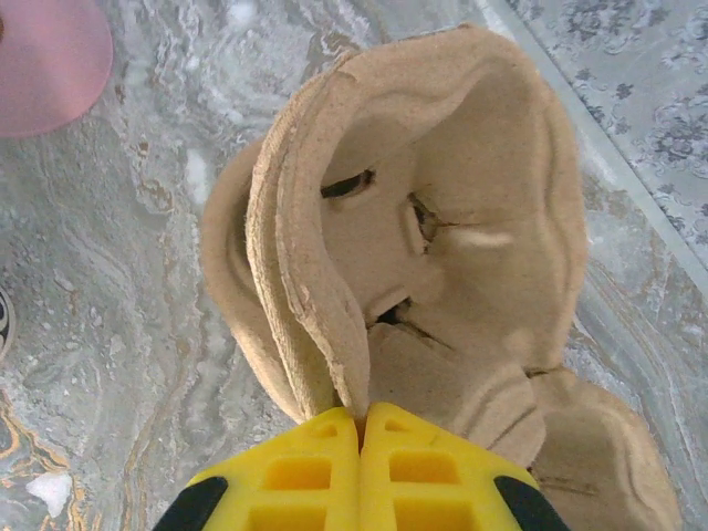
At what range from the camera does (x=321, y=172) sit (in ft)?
0.263

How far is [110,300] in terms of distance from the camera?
233mm

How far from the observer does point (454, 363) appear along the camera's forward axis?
0.141 metres

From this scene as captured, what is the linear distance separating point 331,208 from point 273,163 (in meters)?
0.055

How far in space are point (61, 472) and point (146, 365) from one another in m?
0.065

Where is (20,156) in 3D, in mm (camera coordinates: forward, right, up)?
(229, -180, 59)

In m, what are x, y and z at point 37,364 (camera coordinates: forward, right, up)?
(0.220, -0.164, -0.051)

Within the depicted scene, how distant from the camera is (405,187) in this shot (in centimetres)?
14.1

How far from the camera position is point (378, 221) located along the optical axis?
0.142m

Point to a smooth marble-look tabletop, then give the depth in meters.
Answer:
(101, 333), 0.229 meters

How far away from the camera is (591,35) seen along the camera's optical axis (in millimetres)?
320

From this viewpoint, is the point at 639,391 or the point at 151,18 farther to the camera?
the point at 639,391

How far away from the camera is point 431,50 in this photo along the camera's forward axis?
0.305 feet

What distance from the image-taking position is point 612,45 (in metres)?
0.313

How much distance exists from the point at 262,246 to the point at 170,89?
0.222 meters

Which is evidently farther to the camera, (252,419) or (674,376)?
(674,376)

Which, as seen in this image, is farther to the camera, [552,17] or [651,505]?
[552,17]

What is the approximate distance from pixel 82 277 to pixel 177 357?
0.066m
